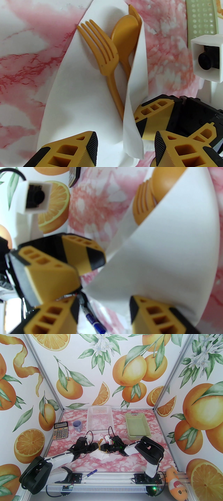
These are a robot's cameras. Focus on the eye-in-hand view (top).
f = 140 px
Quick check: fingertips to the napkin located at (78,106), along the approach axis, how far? 23 mm
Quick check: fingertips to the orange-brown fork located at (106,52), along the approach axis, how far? 48 mm
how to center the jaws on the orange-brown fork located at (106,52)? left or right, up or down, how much left 9 mm / up 41 mm
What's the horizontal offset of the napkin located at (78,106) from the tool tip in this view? left 32 mm
